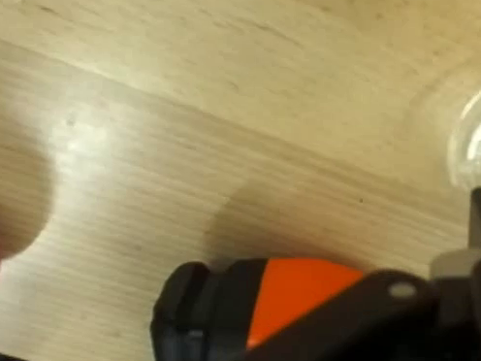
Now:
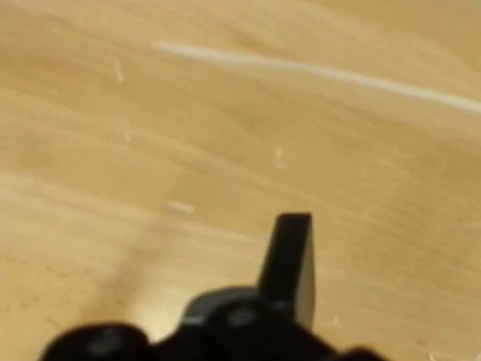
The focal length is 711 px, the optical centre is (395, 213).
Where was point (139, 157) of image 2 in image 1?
out of view
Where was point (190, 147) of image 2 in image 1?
out of view
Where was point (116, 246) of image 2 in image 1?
out of view
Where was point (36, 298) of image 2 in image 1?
out of view
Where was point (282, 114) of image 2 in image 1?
out of view
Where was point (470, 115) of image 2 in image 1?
out of view
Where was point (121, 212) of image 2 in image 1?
out of view
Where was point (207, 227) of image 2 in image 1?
out of view
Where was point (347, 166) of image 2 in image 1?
out of view
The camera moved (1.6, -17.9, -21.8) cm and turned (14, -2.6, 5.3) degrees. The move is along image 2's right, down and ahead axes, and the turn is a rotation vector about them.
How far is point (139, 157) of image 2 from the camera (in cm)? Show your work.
Match in image 1: out of view, so can't triangulate
Estimated depth ≈ 39.1 cm
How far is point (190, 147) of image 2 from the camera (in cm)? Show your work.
Match in image 1: out of view, so can't triangulate
Estimated depth ≈ 39.0 cm
